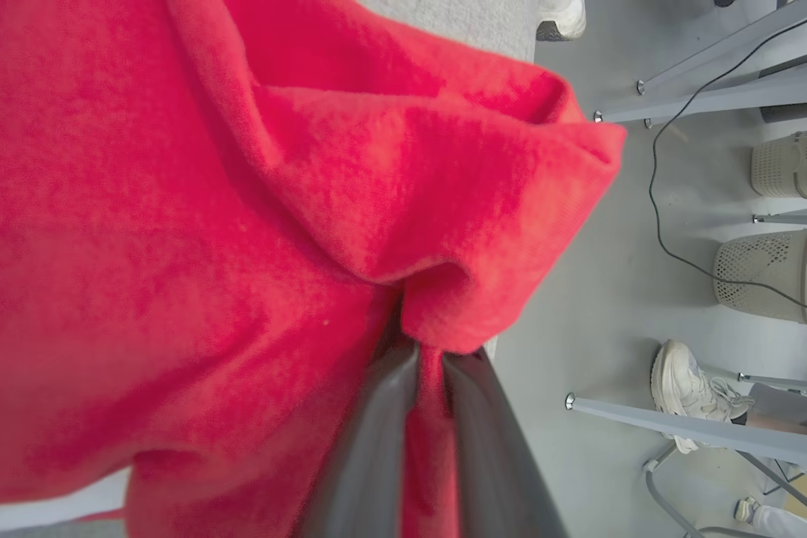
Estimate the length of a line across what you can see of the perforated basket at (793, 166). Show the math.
Physical size: about 22.4 cm
Opposite edges: (793, 134), (794, 197)
Size in the image = sqrt((794 - 793)^2 + (197 - 134)^2) = 63 px
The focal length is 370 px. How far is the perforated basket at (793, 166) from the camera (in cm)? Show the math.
Depth = focal length * physical size / size in the image = 370 * 22.4 / 63 = 131.6 cm
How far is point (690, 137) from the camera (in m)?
1.159
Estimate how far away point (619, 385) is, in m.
1.008
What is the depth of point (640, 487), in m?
1.085
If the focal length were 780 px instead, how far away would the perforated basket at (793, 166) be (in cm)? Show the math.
Depth = focal length * physical size / size in the image = 780 * 22.4 / 63 = 277.3 cm
